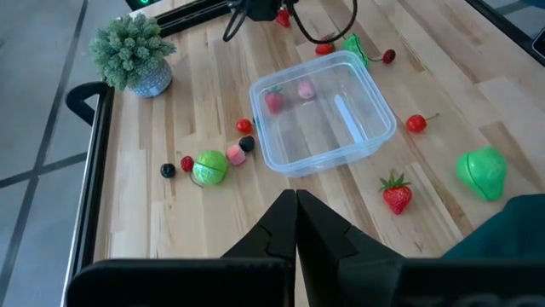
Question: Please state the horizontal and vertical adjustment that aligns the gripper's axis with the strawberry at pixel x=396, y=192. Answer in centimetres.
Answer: In the tool frame, pointing the fingers straight at the strawberry at pixel x=396, y=192 calls for a shift of 13.4 cm right and 9.7 cm down.

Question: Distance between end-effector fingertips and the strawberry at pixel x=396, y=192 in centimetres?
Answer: The fingertips are 25.8 cm from the strawberry at pixel x=396, y=192.

